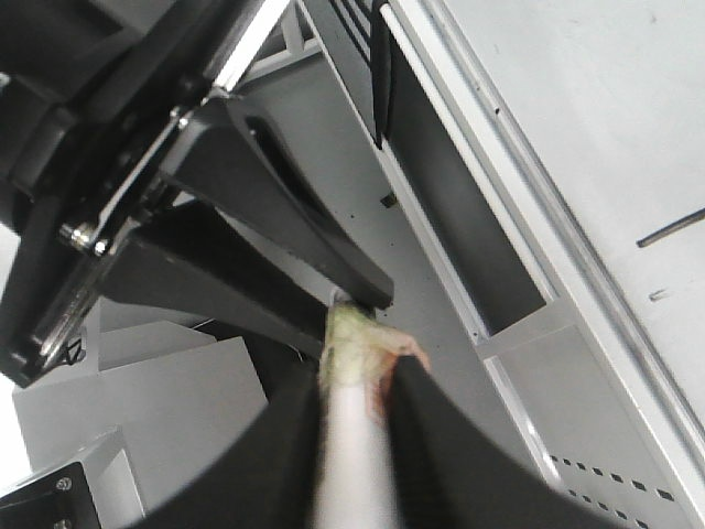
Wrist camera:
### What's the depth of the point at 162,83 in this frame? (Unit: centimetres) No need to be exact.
13 centimeters

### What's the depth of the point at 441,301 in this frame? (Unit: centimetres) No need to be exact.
116 centimeters

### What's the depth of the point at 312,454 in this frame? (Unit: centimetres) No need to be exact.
9 centimeters

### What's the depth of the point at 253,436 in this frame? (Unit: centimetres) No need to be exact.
8 centimeters

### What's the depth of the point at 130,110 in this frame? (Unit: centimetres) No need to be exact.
13 centimeters

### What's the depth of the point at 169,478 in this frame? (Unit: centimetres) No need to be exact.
62 centimeters

